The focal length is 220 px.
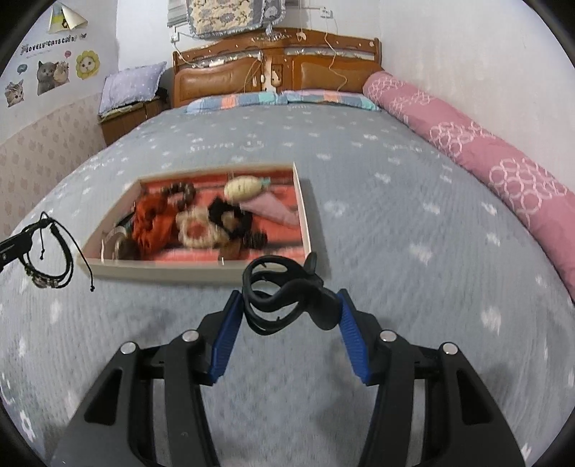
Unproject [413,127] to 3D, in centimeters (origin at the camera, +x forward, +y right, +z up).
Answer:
(79.5, 56.6, 48.7)

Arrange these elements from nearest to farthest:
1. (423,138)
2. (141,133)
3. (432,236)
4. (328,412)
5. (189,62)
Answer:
(328,412) → (432,236) → (423,138) → (141,133) → (189,62)

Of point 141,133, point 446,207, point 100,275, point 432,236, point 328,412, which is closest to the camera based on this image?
point 328,412

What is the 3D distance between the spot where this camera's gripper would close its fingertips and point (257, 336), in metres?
0.086

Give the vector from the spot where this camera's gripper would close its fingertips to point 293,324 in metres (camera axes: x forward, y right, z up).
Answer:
(0.067, 0.004, -0.046)

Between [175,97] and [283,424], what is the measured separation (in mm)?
2107

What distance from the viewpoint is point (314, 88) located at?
1.423 m

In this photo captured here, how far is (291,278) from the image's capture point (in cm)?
11.4

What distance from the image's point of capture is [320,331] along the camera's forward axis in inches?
7.45

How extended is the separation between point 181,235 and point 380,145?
0.593 metres

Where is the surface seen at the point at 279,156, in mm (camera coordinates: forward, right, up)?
(509, -20, 191)

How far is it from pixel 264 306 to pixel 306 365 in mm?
107

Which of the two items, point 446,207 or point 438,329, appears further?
point 446,207

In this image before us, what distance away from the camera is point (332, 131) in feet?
2.288

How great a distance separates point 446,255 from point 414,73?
1.394m

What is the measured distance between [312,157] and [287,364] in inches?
17.63

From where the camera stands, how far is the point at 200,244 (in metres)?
0.263

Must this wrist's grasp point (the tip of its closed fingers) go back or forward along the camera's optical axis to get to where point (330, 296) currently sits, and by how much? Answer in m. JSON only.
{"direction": "back", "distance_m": 0.025}

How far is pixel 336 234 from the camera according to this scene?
287 millimetres

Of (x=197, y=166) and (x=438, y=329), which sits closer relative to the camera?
(x=438, y=329)

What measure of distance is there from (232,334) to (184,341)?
0.025 metres

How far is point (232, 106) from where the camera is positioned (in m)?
1.188

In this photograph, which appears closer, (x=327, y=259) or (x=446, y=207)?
(x=327, y=259)

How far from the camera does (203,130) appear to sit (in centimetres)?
76.7

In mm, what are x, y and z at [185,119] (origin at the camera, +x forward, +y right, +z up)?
(1049, -591, 672)

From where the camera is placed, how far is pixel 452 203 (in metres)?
0.349

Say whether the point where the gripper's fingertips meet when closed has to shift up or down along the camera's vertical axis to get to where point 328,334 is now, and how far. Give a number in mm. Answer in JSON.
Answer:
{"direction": "down", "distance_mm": 54}
